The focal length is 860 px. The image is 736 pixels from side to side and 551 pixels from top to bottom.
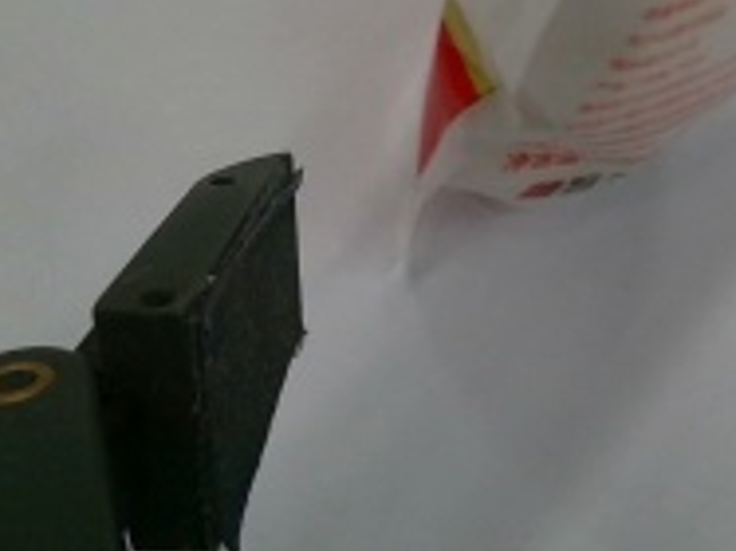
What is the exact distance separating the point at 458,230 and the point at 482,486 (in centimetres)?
5.7

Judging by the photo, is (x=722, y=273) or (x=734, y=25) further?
(x=722, y=273)

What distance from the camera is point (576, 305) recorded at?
0.647 ft

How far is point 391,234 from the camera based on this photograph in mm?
195

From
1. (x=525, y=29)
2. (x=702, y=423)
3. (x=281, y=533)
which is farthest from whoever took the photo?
(x=702, y=423)

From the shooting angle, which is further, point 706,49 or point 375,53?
point 375,53

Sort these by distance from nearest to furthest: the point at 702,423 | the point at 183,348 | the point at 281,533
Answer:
the point at 183,348 → the point at 281,533 → the point at 702,423

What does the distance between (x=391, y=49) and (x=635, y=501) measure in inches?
4.76

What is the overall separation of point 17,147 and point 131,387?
0.127m

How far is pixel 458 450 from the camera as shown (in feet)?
0.594

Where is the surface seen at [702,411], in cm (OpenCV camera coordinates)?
(7.8, 3.2, 19.5)

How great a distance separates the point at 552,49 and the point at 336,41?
9.6 centimetres

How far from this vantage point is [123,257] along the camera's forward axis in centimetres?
18.2

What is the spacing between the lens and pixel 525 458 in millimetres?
183

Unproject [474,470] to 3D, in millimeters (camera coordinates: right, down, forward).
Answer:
(23, 40, 180)

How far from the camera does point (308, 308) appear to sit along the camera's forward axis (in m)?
0.186

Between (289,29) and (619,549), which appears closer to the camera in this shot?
(619,549)

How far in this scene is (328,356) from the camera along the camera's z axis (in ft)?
0.600

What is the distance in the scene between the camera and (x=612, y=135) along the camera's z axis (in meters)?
0.151

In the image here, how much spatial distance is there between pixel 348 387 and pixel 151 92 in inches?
3.13

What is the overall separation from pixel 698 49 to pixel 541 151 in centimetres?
3.6

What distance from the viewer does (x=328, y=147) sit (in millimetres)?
199

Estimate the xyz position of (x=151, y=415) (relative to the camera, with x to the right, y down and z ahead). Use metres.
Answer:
(-0.018, 0.012, 0.076)
